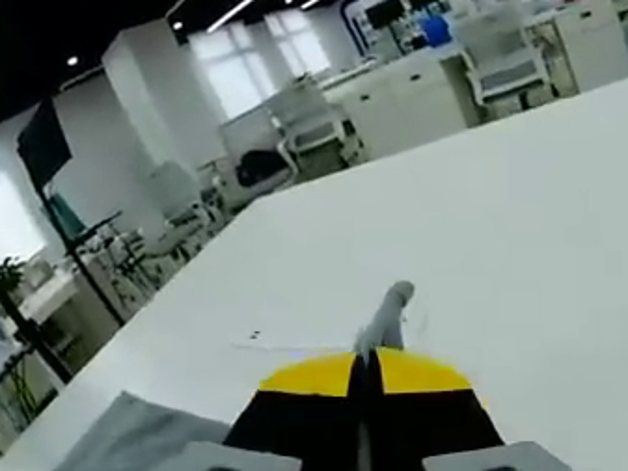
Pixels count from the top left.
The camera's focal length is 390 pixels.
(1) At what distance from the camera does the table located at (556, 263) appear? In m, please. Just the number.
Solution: 0.357
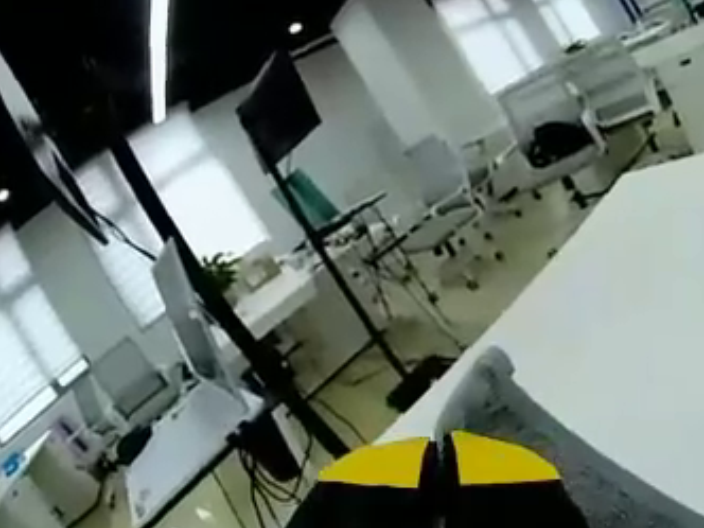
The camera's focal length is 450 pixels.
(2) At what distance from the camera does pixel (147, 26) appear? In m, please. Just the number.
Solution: 2.559
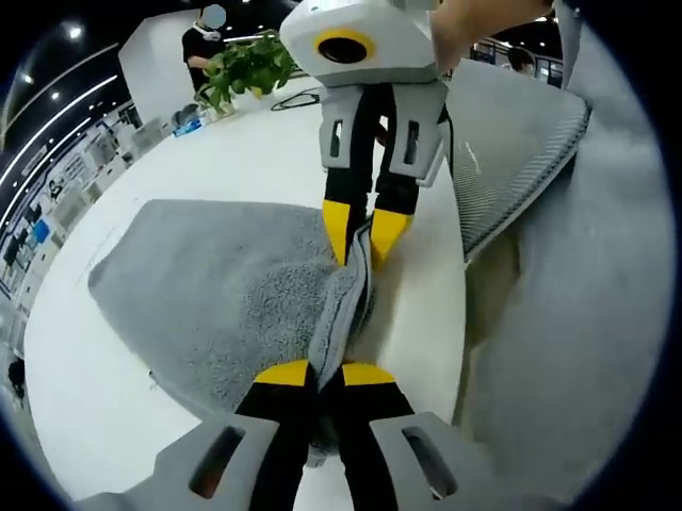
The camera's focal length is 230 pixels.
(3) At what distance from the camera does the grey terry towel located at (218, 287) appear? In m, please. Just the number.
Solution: 0.158
